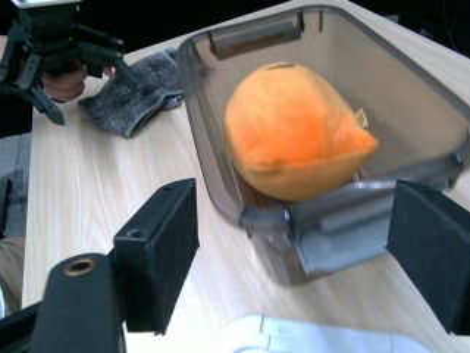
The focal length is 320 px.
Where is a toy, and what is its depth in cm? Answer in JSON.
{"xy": [293, 133], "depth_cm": 24.0}
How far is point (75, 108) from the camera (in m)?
0.491
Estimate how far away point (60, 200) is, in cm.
36.4
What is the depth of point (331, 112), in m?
0.251
